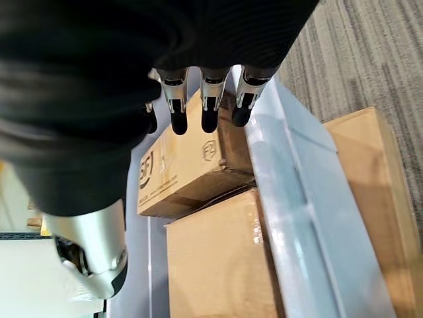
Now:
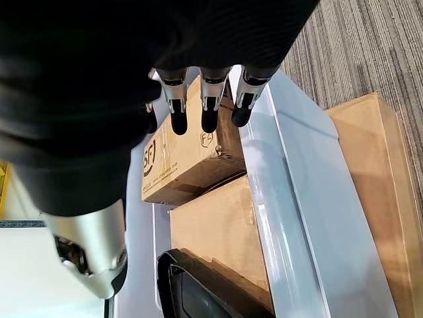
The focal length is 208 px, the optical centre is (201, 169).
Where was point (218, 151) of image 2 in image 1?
[222, 165]
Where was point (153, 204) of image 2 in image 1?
[148, 217]
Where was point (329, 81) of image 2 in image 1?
[323, 94]
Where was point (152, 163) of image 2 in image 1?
[149, 176]
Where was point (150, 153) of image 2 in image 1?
[147, 165]
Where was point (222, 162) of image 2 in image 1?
[224, 176]
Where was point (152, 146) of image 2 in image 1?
[149, 157]
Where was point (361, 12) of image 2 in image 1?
[353, 28]
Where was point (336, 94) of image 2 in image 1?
[330, 107]
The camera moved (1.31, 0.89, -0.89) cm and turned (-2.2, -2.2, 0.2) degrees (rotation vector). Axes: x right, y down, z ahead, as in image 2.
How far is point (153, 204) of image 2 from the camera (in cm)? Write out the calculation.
Match in image 1: (148, 217)
Lens distortion: small
With the camera's turn undone = (148, 217) rotated by (2.2, 2.2, -0.2) degrees = (157, 208)
Shift in x = 157 − 153 = 4 px, too small to triangulate
Depth ≈ 51.7 cm
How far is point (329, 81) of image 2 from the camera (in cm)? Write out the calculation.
Match in image 1: (323, 94)
Lens distortion: small
With the camera's turn undone = (323, 94) rotated by (2.2, 2.2, -0.2) degrees = (336, 82)
Shift in x = 336 − 329 = 7 px, too small to triangulate
Depth ≈ 58.7 cm
